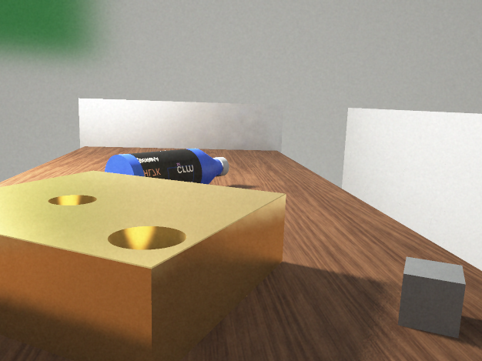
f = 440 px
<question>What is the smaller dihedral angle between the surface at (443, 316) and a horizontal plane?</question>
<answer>90°</answer>
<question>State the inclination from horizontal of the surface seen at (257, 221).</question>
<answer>90°</answer>
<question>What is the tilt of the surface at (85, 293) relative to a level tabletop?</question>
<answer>90°</answer>
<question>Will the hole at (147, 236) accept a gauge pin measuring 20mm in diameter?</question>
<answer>yep</answer>
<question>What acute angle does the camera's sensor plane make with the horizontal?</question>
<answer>80°</answer>
